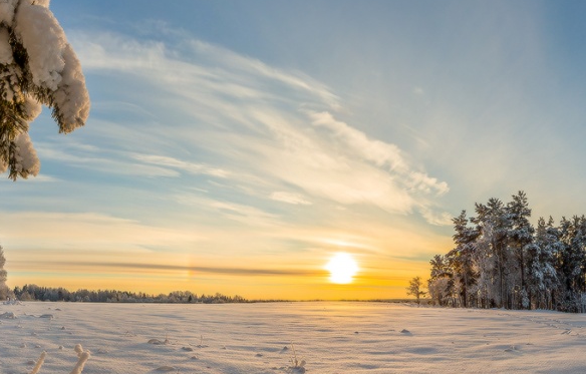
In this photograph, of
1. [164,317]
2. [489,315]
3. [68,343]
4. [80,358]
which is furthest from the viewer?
[489,315]

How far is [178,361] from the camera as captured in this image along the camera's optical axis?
468cm

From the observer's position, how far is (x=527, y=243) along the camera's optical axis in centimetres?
4260

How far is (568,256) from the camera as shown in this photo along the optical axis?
50915 millimetres

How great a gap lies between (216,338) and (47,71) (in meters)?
4.95

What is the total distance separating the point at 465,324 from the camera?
27.5 ft

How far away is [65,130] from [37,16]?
41 centimetres

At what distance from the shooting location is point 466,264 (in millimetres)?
47107

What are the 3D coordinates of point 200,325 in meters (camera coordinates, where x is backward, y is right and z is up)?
(-7.25, -1.32, -1.90)

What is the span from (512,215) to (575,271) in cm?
1211

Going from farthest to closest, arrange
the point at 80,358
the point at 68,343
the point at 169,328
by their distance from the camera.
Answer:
the point at 169,328 > the point at 68,343 > the point at 80,358

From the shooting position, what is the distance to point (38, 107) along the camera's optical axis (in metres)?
1.94

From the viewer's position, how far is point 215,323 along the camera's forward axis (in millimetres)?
7645

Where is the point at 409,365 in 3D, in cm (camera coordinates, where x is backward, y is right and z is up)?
(-504, 95, -156)

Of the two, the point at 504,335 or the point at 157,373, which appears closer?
the point at 157,373

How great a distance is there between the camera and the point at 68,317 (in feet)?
23.2

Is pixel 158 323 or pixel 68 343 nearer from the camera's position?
pixel 68 343

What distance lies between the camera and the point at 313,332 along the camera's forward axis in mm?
6995

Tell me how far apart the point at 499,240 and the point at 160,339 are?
1622 inches

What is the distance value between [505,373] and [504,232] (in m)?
39.9

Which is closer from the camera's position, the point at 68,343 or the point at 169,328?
the point at 68,343

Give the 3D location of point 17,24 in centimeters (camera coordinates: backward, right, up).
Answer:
(-172, -98, 58)

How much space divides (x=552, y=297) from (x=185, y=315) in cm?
4465
